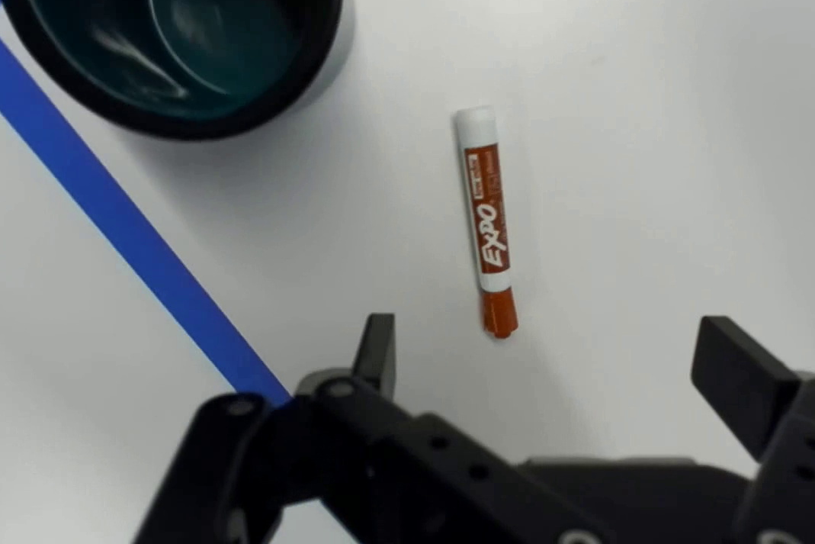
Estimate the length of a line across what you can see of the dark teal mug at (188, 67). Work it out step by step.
True span ≈ 8.5 cm
Opposite edges: (43, 67), (319, 67)
Span in pixels = 319 − 43 = 276 px
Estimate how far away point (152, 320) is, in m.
0.30
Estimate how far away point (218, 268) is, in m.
0.29
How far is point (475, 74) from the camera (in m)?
0.27
